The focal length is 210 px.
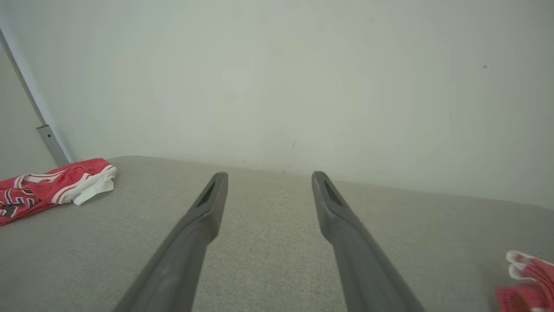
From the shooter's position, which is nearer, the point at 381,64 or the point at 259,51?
the point at 381,64

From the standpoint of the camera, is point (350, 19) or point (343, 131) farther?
point (343, 131)

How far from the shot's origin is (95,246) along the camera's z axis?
0.896 ft

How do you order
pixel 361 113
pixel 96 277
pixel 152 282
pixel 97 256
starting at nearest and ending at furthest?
pixel 152 282, pixel 96 277, pixel 97 256, pixel 361 113

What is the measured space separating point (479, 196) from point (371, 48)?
411 millimetres

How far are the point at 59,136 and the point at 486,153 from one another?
59.68 inches

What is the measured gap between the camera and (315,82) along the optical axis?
0.483m

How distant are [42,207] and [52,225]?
6.9 cm

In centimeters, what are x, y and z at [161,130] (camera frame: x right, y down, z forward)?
(-37.8, -7.9, 70.9)

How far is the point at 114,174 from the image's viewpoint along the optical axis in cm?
43.4

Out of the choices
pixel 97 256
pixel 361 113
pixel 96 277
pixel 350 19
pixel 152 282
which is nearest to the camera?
pixel 152 282

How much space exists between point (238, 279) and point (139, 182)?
309mm

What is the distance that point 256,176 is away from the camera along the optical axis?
42.1 centimetres

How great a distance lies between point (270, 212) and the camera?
12.44 inches

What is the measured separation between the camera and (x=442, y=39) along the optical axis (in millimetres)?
378

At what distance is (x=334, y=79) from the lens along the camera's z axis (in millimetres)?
467

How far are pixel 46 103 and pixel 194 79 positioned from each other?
821mm

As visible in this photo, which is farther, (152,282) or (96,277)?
(96,277)

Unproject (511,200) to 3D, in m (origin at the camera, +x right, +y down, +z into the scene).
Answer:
(0.525, 0.102, 0.443)

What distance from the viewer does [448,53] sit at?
0.384 meters

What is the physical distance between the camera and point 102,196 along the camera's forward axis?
1.253ft

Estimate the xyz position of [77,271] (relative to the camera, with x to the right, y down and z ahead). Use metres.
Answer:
(-0.233, 0.138, 0.242)

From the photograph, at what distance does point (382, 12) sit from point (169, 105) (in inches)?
23.65
